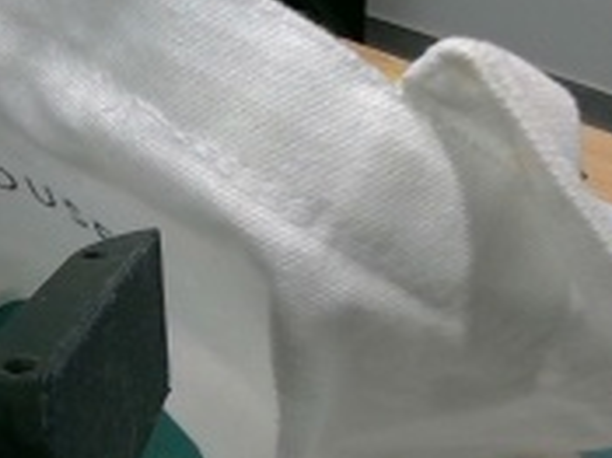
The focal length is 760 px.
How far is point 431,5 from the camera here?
1643 mm

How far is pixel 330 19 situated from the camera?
1.585 m

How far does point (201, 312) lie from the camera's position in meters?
0.172

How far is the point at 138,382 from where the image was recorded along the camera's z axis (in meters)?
0.091

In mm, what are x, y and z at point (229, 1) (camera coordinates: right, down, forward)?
(-14, -42, 142)

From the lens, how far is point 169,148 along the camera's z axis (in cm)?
15.0

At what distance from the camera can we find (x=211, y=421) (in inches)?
7.27

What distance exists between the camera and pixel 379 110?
0.439ft

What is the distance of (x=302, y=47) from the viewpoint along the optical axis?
138 millimetres

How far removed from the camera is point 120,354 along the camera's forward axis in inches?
3.38
